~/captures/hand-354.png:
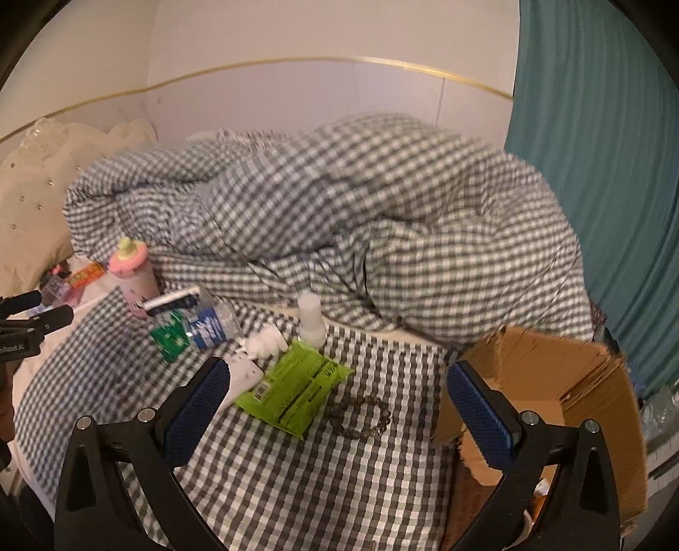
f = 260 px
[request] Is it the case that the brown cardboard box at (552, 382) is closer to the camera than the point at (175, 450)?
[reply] no
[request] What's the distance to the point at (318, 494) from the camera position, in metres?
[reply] 0.232
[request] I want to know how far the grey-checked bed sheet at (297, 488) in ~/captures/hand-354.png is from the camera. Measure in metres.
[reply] 0.238
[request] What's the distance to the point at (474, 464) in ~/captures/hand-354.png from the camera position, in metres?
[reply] 0.147
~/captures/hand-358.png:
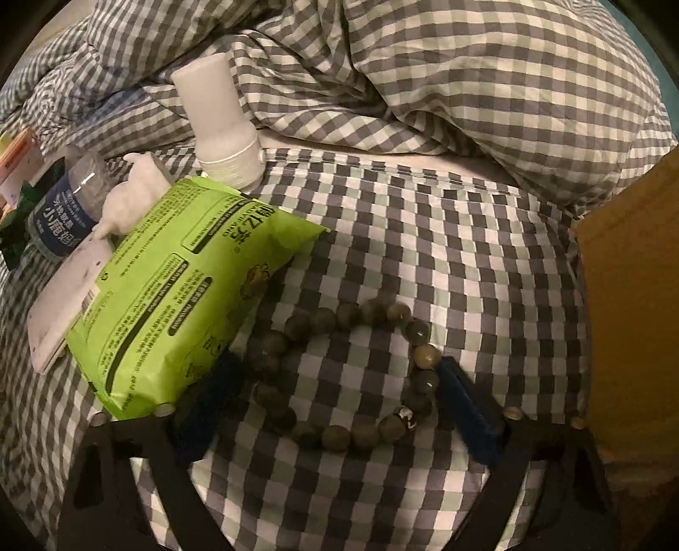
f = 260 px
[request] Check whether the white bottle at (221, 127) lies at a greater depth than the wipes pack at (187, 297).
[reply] yes
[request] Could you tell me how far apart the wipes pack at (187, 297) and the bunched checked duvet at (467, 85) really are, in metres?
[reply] 0.184
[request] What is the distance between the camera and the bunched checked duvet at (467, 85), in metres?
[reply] 0.108
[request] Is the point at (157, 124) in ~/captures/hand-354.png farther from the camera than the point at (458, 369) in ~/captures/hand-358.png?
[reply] yes
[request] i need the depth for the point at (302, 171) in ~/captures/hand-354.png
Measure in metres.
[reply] 0.332
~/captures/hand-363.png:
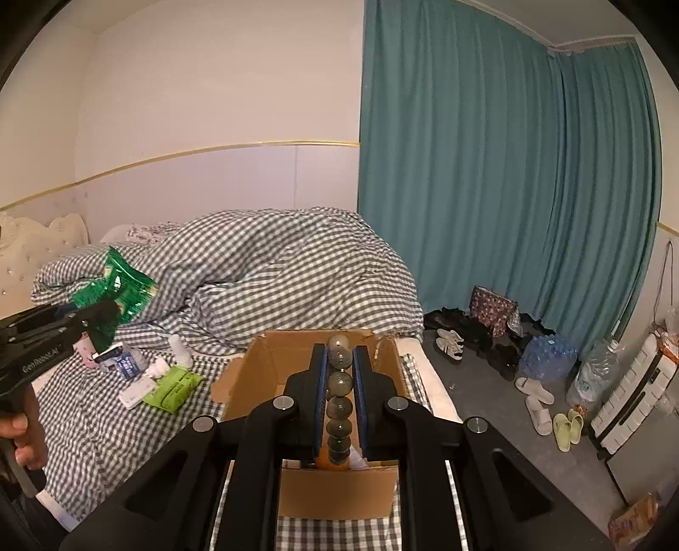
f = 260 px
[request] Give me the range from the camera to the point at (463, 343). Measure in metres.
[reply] 1.592
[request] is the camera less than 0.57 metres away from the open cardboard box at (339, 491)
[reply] yes
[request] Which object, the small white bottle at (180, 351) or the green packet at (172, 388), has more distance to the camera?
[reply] small white bottle
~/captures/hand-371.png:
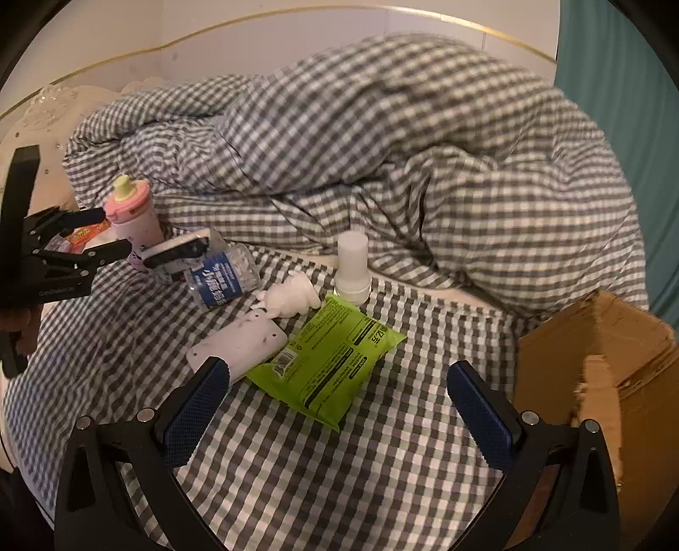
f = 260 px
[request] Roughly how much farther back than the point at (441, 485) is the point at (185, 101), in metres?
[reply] 0.159
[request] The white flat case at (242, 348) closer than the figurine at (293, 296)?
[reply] yes
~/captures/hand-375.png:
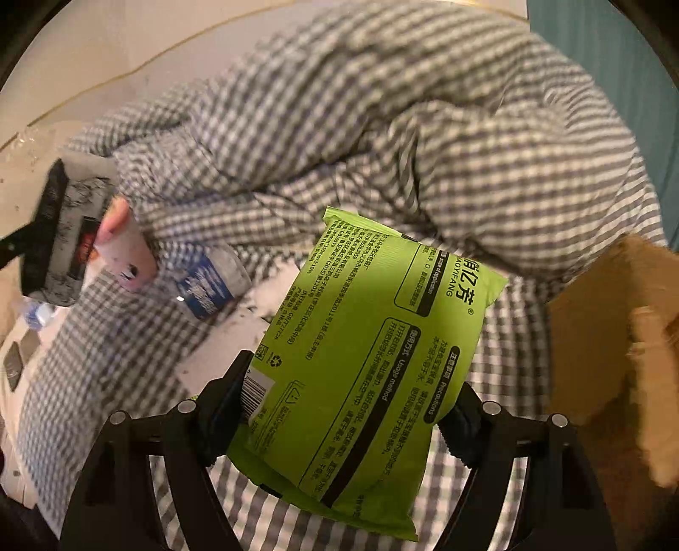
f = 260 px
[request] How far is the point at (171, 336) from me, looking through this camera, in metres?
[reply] 0.269
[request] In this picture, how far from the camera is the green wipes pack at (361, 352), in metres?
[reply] 0.088
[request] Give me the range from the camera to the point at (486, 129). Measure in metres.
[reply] 0.191
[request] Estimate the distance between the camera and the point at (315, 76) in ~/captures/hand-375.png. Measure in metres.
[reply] 0.195
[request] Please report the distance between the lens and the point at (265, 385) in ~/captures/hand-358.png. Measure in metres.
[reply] 0.104
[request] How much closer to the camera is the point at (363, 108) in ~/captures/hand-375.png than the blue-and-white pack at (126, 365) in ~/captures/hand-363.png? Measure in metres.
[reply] 0.261
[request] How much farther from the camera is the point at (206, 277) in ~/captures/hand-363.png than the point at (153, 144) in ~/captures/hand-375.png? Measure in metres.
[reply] 0.247
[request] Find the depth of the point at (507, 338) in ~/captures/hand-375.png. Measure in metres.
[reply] 0.227
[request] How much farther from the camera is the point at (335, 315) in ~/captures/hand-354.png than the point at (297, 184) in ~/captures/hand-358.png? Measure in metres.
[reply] 0.283
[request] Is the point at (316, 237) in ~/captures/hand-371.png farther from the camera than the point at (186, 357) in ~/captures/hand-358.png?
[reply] yes
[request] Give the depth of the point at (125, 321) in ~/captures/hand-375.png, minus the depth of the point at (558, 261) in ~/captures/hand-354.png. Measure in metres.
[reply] -0.066
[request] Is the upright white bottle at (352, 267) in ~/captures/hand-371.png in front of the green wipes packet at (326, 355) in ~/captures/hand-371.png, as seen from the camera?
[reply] no
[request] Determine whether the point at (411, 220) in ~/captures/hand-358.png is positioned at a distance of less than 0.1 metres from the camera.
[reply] no
